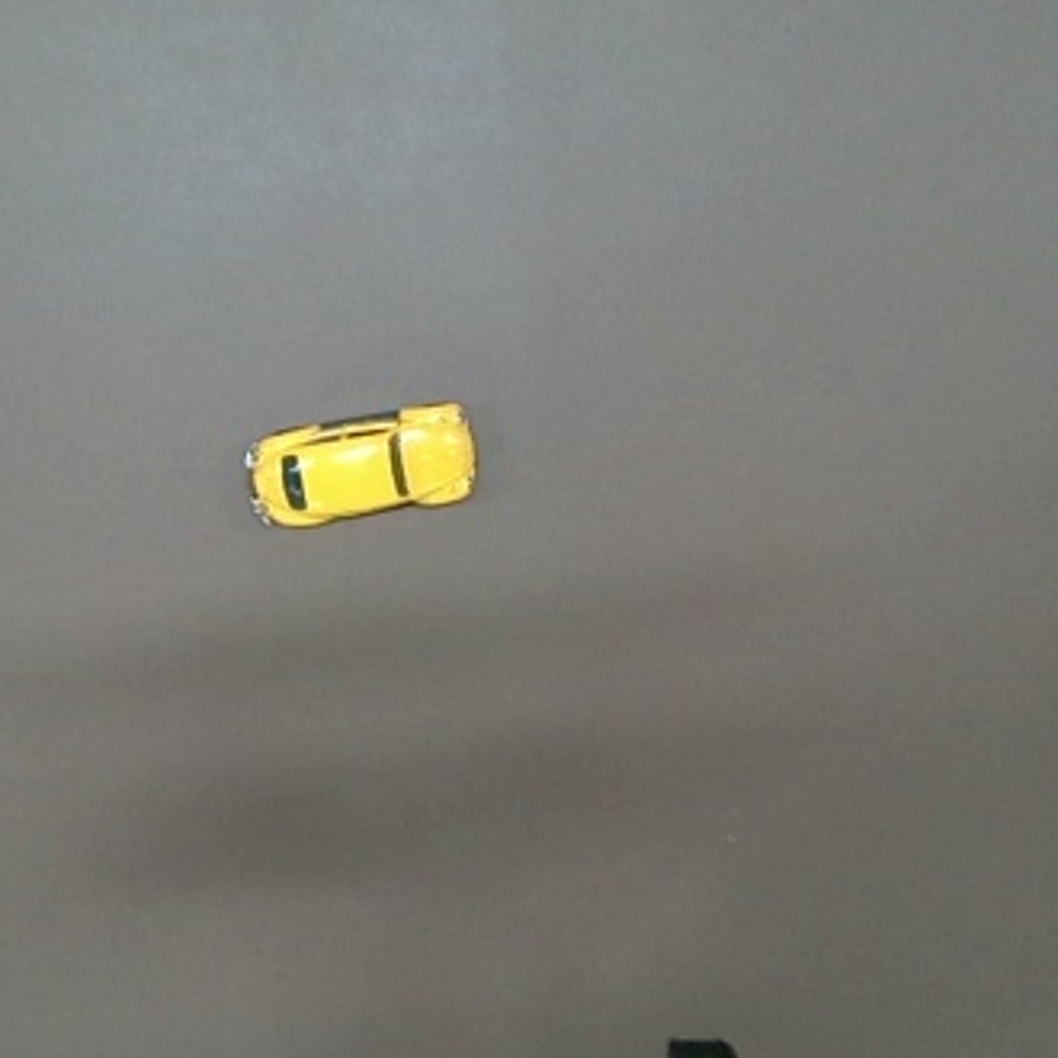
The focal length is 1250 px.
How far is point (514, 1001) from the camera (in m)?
0.68
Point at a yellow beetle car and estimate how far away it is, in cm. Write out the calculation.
Pixel: (354, 466)
Opposite edges: (251, 483), (472, 449)
Size in pixels = √((472 − 251)² + (483 − 449)²) = 224 px
True size ≈ 10.6 cm
Distance = focal length × true size ÷ size in pixels = 1250 × 10.6 ÷ 224 = 59.2 cm
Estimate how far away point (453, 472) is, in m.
0.59
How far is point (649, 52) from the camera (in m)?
0.57
